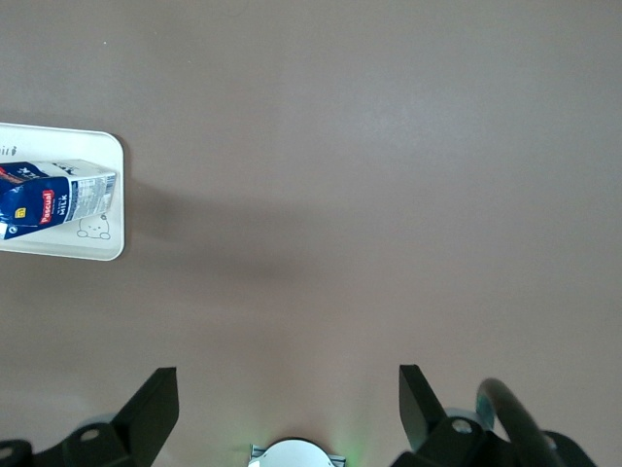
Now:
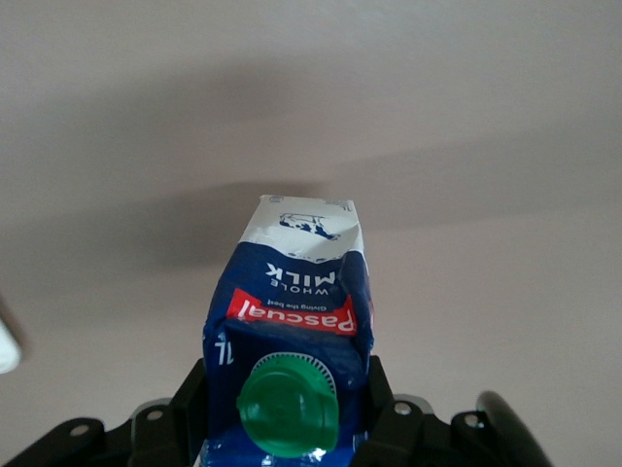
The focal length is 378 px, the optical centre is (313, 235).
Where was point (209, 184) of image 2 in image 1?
[299, 166]
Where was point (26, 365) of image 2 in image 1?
[122, 263]
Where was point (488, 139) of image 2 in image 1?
[473, 184]
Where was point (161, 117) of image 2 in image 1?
[287, 119]
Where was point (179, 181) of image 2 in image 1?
[282, 159]
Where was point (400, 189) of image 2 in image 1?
[414, 202]
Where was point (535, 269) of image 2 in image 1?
[494, 286]
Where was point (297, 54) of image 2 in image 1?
[374, 107]
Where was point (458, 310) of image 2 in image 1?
[436, 304]
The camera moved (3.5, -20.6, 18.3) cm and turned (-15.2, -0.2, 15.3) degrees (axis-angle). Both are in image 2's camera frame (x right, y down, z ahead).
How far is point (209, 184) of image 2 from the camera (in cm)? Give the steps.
Same point in image 1: (299, 166)
Lens distortion: small
Corrected for the turn = (299, 166) rotated by (15.2, 0.2, -15.3) degrees = (266, 62)
Parallax in y = 62 − 184 = -122 px
Pixels from centre = 62 − 235 = -173 px
Depth = (focal length × move down − pixels from centre × move ahead) / parallax = (378 × (-20.6) − (-173) × 18.3) / (-122) = (-7786.8 − (-3165.9)) / (-122) = -4620.9 / (-122) = 37.9 cm
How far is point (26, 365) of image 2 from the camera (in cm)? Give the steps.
Same point in image 1: (122, 263)
Lens distortion: small
Corrected for the turn = (122, 263) rotated by (15.2, 0.2, -15.3) degrees = (125, 213)
Parallax in y = 213 − 365 = -152 px
Pixels from centre = 213 − 235 = -22 px
Depth = (focal length × move down − pixels from centre × move ahead) / parallax = (378 × (-20.6) − (-22) × 18.3) / (-152) = (-7786.8 − (-402.6)) / (-152) = -7384.2 / (-152) = 48.6 cm
